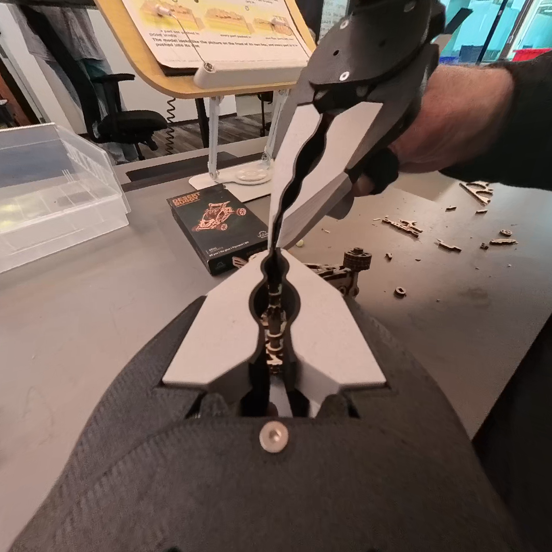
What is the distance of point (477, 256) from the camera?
0.954 feet

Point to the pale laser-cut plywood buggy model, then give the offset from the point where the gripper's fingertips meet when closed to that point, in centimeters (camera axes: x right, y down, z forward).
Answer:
(343, 273), offset (5.2, 1.4, 2.5)

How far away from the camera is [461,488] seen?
0.045 m

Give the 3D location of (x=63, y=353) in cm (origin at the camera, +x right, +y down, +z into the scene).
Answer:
(-18.5, 6.8, 20.3)

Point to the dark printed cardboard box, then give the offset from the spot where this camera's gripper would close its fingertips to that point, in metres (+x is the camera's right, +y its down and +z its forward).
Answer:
(216, 228), offset (-0.077, -0.046, 0.148)

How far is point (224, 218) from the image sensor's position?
0.319m

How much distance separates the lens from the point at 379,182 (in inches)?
6.50

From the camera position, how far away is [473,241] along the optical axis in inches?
12.35

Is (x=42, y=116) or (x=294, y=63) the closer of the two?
(x=294, y=63)

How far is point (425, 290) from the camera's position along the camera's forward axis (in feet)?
0.824

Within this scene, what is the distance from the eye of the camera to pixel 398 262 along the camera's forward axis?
28.5 centimetres

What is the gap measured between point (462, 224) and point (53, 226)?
556mm

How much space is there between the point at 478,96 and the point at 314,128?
0.392 feet

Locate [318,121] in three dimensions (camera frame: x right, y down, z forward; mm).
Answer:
(28, -99, 148)

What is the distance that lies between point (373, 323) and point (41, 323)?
302mm

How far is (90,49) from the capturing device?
153.5 cm

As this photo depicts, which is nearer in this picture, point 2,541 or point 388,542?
point 388,542

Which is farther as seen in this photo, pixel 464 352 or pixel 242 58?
pixel 242 58

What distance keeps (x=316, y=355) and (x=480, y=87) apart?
220 millimetres
